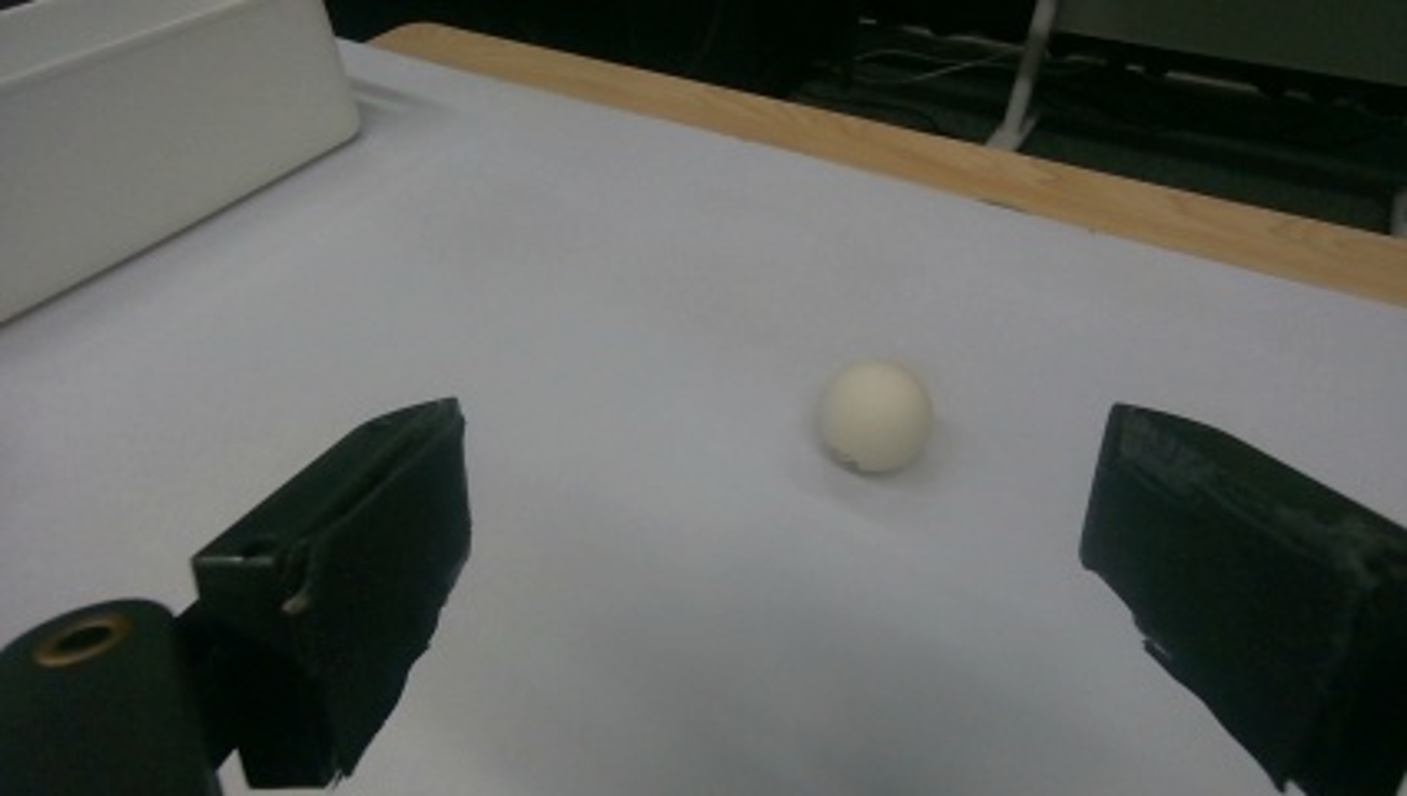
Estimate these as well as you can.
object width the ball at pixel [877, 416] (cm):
4.1
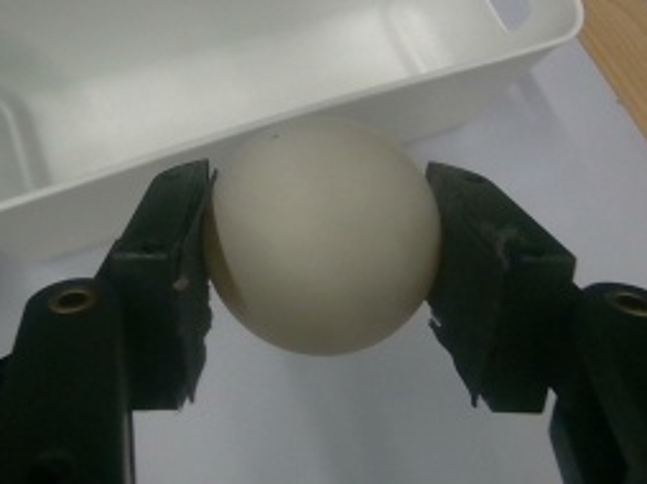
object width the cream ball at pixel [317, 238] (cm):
3.6
